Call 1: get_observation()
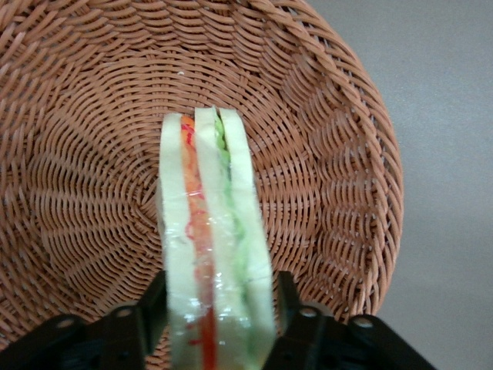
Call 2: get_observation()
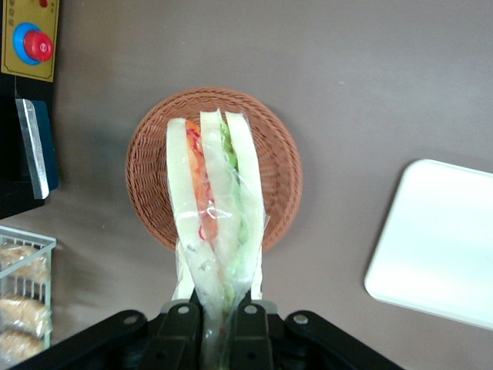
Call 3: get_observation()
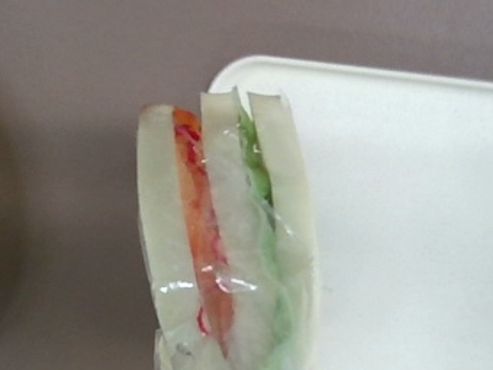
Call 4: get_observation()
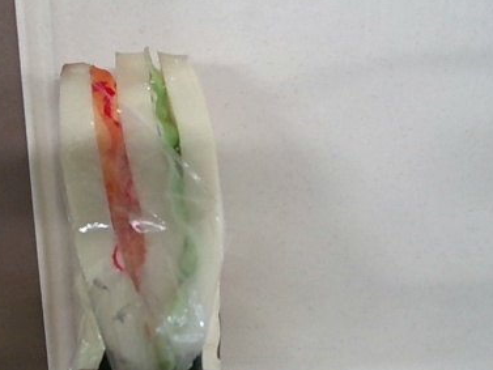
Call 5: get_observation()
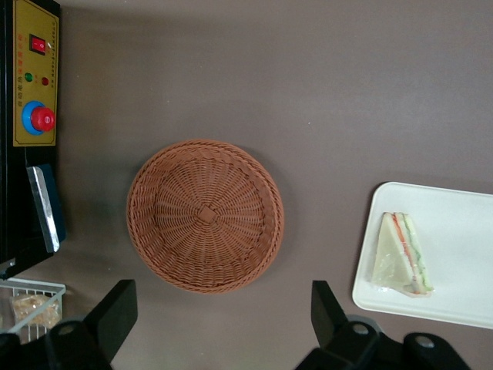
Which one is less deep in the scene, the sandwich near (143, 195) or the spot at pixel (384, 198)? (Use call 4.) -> The sandwich near (143, 195)
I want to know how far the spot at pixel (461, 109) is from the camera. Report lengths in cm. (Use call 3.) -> 33.0cm
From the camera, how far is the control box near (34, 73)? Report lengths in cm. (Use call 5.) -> 50.0cm
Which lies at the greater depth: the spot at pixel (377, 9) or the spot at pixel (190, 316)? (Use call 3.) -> The spot at pixel (377, 9)
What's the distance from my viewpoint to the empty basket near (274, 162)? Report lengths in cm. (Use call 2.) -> 50.4cm
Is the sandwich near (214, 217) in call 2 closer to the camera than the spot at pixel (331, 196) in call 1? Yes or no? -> Yes
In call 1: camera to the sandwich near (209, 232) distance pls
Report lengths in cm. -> 14.2cm
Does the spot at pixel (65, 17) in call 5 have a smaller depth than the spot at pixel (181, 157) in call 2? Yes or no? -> No
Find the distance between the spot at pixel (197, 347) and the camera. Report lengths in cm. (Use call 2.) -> 11.2cm
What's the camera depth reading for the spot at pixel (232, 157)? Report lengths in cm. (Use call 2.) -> 15.7cm
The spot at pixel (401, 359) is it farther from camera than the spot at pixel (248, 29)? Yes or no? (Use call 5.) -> No
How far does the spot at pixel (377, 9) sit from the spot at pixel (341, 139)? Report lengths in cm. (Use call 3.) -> 7.7cm
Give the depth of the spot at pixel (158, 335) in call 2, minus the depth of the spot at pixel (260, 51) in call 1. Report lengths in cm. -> -8.8cm
